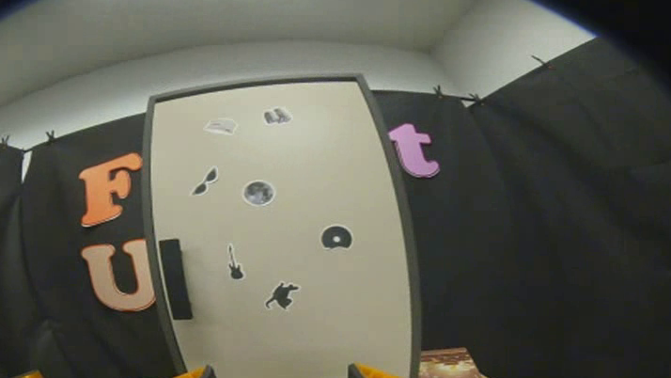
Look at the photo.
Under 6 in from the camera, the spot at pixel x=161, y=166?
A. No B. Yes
A.
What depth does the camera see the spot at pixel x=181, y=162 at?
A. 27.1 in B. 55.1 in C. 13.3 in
C.
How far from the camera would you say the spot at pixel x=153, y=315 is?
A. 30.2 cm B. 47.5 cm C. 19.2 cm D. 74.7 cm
D.
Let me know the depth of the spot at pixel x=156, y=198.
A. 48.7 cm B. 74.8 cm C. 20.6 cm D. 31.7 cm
D.
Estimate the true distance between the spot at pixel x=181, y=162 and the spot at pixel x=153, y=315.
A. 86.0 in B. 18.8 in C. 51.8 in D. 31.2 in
D.
